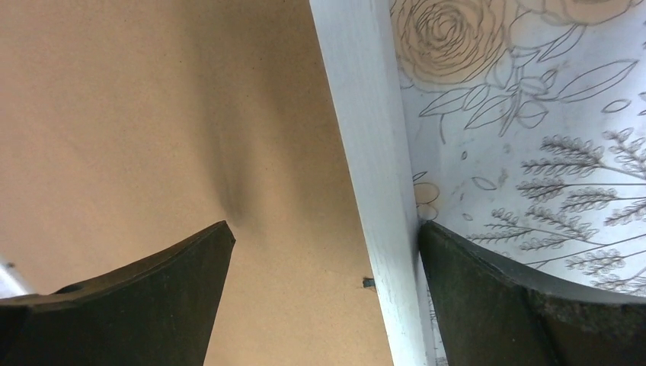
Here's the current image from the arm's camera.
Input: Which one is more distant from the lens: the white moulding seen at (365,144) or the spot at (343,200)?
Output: The spot at (343,200)
